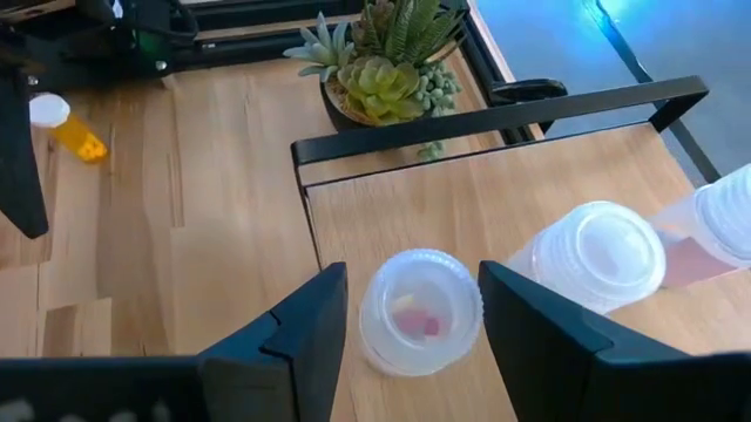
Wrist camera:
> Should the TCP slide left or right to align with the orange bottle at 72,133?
left
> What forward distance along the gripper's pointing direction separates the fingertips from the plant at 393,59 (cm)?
23.0 cm
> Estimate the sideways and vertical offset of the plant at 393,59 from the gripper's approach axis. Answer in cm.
left by 0.3 cm, up by 6.3 cm
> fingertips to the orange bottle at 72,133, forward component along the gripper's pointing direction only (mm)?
208 mm
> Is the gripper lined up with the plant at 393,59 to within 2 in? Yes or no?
no
